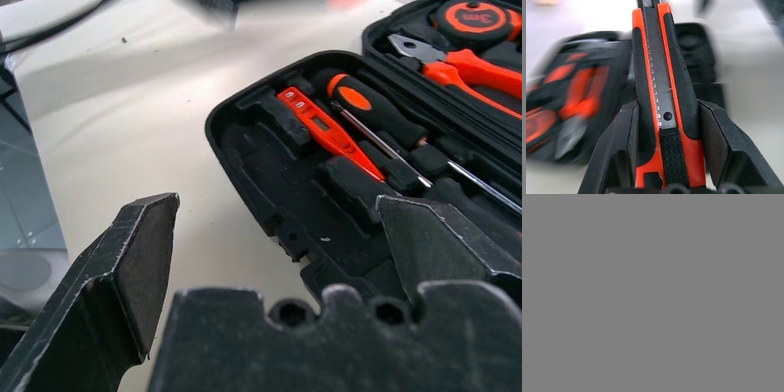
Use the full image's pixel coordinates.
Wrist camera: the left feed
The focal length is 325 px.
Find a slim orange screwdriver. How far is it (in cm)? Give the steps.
Pixel: (327, 130)
Edges: (320, 146), (340, 127)
Span in pixels = √((340 − 320)² + (146 − 127)²) = 28 px
True span ≈ 1.9 cm
Distance from the camera = focal length × true span / span in pixels = 325 × 1.9 / 28 = 22.1 cm
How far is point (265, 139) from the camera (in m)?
0.24
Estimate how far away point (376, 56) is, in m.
0.25
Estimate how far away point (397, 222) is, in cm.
9.2
